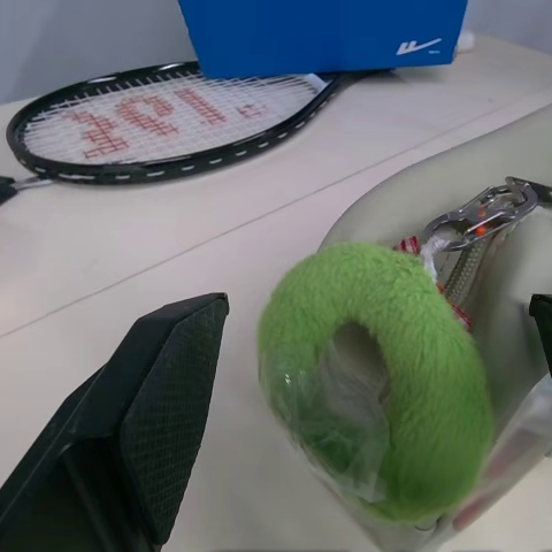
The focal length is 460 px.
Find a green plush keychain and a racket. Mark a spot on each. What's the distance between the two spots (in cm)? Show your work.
Green plush keychain: at (372, 286), depth ≈ 9.6 cm
Racket: at (160, 123), depth ≈ 49.2 cm
Gap across the image ≈ 26.6 cm
Depth gap = 49.2 - 9.6 = 39.6 cm
Total distance = sqrt(gap across the image^2 + depth gap^2) = sqrt(26.6^2 + 39.6^2) = 47.7 cm
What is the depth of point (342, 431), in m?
0.10
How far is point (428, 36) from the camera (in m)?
0.54
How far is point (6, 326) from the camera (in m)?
0.30
